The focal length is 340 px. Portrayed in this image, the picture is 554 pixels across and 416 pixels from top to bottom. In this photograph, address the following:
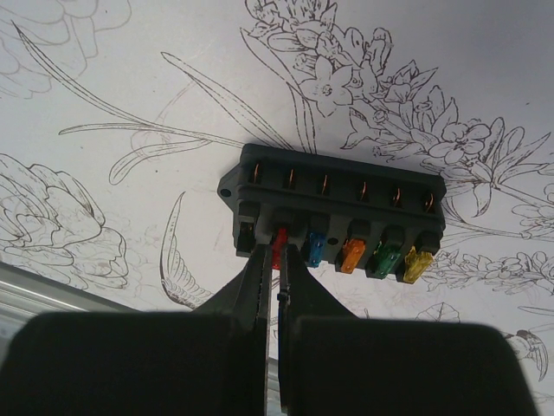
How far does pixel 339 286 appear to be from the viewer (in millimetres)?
230

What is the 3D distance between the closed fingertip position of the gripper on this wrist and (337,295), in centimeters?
11.1

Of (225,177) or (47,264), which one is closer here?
(225,177)

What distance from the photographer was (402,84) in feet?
0.421

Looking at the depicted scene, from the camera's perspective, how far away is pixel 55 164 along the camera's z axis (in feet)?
0.578

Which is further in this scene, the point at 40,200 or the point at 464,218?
the point at 40,200

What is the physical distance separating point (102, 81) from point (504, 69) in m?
0.155

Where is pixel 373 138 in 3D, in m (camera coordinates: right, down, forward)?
(0.040, -0.031, 0.146)

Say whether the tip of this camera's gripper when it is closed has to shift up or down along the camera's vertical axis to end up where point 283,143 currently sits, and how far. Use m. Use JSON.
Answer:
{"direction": "up", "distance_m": 0.048}

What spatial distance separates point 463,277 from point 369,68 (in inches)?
5.92

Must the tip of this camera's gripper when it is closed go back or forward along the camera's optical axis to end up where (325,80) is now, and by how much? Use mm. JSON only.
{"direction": "back", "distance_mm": 18}

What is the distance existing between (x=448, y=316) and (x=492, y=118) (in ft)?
0.536

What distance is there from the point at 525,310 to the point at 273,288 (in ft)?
0.729

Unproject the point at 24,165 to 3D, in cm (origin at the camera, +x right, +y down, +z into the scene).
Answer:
(-13.6, -2.4, 17.9)

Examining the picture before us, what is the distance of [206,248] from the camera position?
214 mm

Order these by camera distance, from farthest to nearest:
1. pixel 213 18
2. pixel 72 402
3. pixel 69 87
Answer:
pixel 69 87 → pixel 213 18 → pixel 72 402

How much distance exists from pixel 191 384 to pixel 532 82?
15.0cm

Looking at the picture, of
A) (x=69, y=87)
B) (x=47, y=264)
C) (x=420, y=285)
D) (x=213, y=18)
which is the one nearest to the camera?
(x=213, y=18)

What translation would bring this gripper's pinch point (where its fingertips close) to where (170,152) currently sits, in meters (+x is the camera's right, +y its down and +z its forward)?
(-0.047, -0.046, 0.014)

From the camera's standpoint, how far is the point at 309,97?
13.6 centimetres

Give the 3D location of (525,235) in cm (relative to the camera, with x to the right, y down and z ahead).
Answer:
(13.0, 1.3, 17.9)

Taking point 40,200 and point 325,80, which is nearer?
point 325,80

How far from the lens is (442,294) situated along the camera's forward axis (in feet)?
0.740

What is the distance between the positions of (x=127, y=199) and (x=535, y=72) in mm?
195

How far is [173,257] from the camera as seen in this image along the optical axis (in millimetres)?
226

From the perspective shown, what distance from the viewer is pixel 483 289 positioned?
0.217m

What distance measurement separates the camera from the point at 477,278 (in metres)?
0.209
